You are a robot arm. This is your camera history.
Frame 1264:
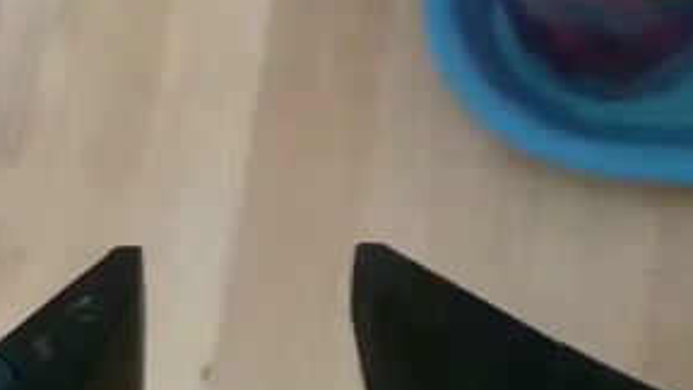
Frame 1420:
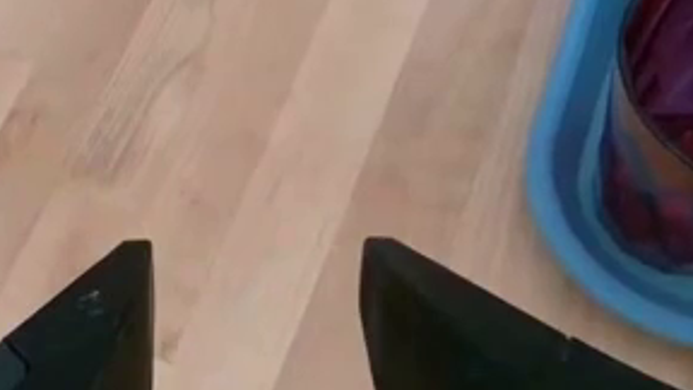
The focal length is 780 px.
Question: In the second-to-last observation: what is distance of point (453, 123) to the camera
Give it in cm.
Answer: Around 29.0 centimetres.

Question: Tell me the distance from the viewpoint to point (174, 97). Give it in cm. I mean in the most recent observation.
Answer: Around 38.6 centimetres.

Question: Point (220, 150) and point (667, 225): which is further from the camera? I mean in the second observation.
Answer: Point (220, 150).

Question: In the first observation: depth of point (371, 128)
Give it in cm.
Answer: Around 29.7 centimetres.

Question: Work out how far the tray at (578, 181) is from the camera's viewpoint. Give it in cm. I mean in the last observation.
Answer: Around 35.2 centimetres.

